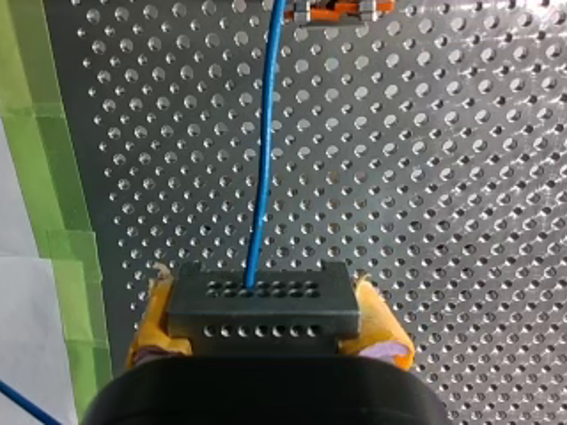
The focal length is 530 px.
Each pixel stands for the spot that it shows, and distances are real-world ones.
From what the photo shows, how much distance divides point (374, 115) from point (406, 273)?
0.13m

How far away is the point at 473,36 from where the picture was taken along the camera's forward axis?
0.35m

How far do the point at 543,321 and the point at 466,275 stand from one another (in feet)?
0.24

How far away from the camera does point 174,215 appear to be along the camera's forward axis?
41.4cm

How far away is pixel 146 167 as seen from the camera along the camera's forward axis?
40.0cm

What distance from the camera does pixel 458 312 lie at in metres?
0.43

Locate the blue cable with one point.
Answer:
[263, 149]

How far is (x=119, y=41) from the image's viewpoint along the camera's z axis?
36.6cm

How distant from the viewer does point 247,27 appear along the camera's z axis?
0.36 meters

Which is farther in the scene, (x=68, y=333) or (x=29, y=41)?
(x=68, y=333)

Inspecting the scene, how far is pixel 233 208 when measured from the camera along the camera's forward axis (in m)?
0.41

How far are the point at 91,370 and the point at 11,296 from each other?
0.10m

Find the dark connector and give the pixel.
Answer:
(263, 323)

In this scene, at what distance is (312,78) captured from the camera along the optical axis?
1.211 ft

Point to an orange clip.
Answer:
(337, 9)

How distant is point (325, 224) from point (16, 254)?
0.26 m

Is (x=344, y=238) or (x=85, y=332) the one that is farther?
(x=85, y=332)

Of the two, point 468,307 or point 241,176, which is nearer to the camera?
point 241,176

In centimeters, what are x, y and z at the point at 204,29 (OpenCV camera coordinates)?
(-5.3, -12.3, 36.0)

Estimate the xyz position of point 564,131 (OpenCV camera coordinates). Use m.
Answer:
(0.189, -0.054, 0.374)
